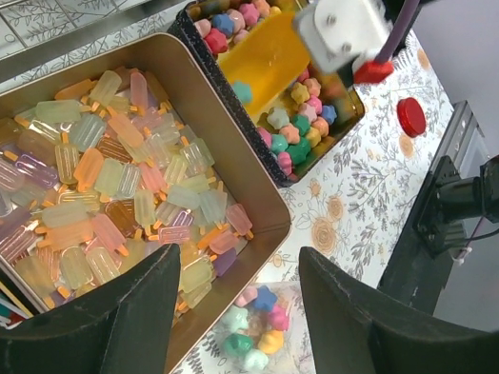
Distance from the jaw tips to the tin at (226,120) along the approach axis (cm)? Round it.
16
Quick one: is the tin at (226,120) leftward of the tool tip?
Yes.
